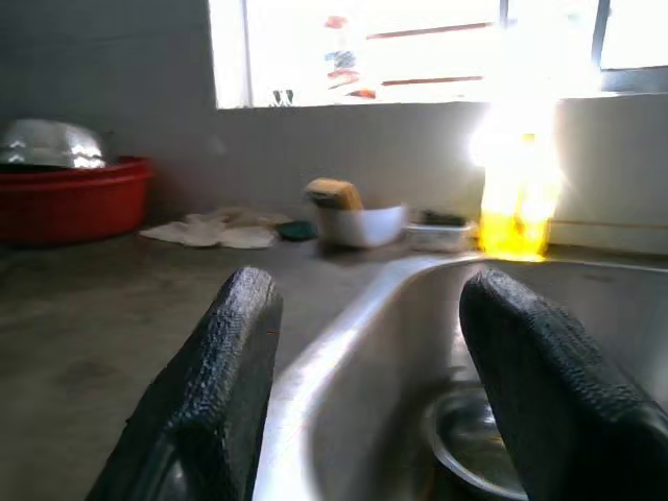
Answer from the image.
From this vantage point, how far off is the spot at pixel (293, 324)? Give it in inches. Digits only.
14.2
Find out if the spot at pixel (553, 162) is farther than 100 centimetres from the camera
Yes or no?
No
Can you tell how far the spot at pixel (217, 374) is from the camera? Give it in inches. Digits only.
2.5
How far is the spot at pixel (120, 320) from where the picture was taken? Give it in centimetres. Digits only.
37.3
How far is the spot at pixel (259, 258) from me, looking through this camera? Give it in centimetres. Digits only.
54.4
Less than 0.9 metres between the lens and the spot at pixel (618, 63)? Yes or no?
Yes
